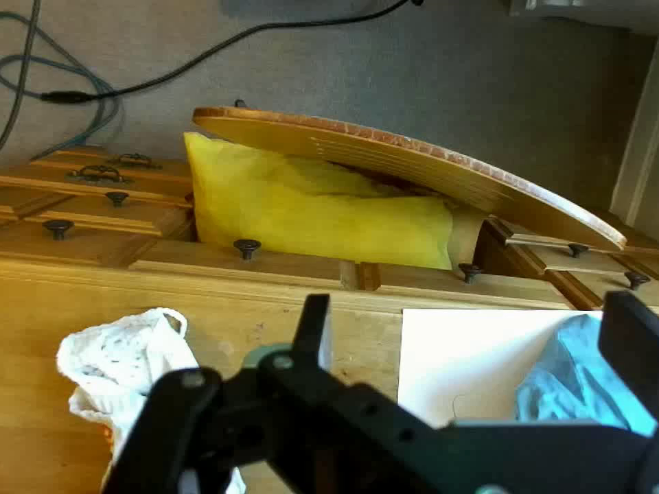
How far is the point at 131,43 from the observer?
114.9 cm

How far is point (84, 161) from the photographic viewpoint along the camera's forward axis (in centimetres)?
106.4

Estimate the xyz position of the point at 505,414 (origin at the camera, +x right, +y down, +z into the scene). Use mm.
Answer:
(197, 188, 548)

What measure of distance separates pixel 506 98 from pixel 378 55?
0.314 m

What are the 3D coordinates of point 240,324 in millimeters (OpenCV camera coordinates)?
(-89, 79, 521)

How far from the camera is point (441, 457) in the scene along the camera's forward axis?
0.076 metres

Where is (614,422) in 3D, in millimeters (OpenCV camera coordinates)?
(238, 146, 400)

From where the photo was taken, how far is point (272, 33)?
1124 mm

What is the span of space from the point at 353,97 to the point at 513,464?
3.755ft

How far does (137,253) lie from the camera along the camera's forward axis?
1.881ft

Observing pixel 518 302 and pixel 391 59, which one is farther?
pixel 391 59

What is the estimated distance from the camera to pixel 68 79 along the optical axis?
1184mm

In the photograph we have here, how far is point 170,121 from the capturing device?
3.914ft

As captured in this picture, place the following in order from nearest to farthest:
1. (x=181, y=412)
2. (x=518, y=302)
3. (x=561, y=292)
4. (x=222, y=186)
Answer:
(x=181, y=412)
(x=518, y=302)
(x=561, y=292)
(x=222, y=186)

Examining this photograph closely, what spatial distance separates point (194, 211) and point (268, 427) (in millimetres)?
652

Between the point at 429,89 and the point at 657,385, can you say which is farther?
the point at 429,89

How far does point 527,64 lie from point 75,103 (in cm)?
103.0

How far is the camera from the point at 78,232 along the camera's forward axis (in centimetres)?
62.8

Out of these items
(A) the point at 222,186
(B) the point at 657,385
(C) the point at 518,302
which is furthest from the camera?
(A) the point at 222,186

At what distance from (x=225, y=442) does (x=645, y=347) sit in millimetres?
109

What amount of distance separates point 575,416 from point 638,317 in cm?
32.7

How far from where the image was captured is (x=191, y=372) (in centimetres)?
11.1
